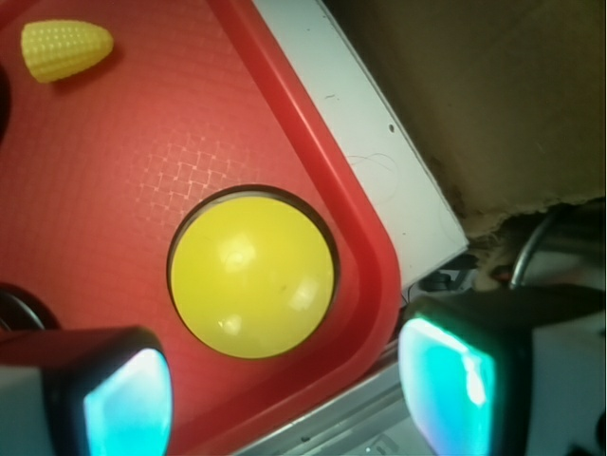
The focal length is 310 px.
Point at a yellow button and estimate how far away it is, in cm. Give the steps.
Location: (251, 271)
Opposite edges: (170, 276), (334, 276)
Size in pixels = 334 - 170 = 164 px
True size ~ 6.8 cm
Distance from the camera = focal length * true size / size in pixels = 310 * 6.8 / 164 = 12.9 cm
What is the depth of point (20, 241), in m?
0.156
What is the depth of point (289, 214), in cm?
13.0
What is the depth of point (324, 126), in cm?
15.5
